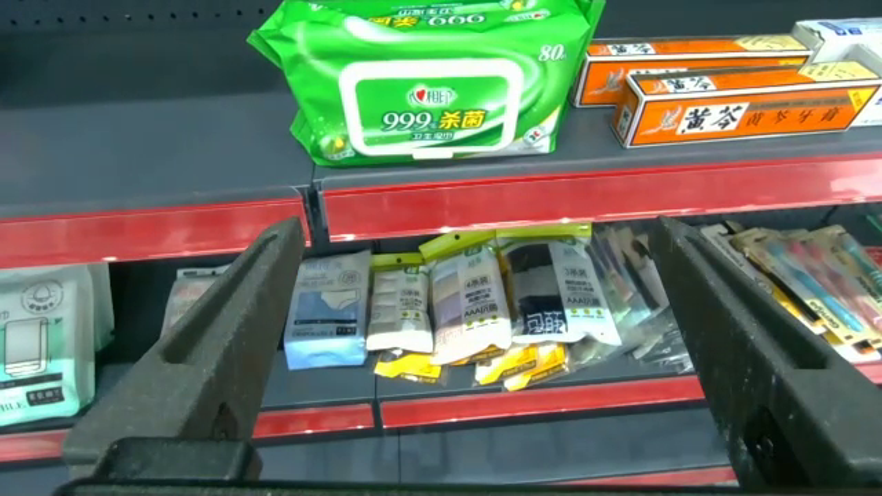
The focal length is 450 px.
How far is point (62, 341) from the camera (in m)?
0.65
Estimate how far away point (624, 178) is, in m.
0.35
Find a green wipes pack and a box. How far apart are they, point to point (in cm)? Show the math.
Green wipes pack: pixel (427, 80), depth ≈ 27.8 cm
Box: pixel (754, 102), depth ≈ 34.4 cm
Gap in the image plane ≈ 25.0 cm
Depth gap = 34.4 − 27.8 = 6.6 cm
Distance = √(gap in the image plane² + depth gap²) = √(25.0² + 6.6²) = 25.9 cm
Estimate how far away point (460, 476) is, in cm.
73.9
